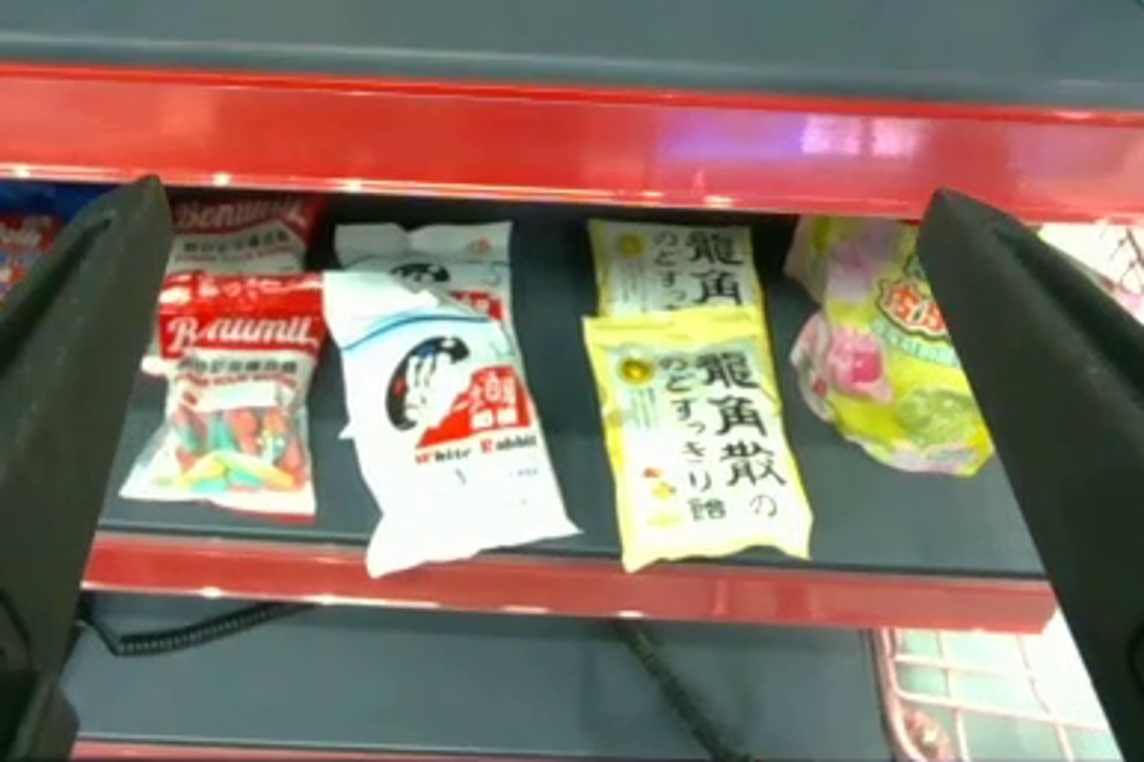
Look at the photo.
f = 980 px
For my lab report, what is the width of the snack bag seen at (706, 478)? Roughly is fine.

11 centimeters.

